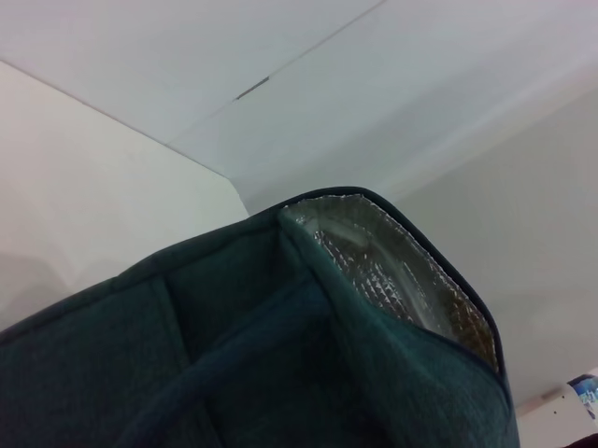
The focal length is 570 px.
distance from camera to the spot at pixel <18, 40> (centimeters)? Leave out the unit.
41.3

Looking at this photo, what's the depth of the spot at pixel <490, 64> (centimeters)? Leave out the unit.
93.6

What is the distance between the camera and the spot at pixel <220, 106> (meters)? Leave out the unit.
0.639

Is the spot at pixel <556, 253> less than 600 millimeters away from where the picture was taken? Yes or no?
no

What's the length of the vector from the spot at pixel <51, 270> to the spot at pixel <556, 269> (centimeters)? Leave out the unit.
145.9

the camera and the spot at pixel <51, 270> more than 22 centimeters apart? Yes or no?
yes

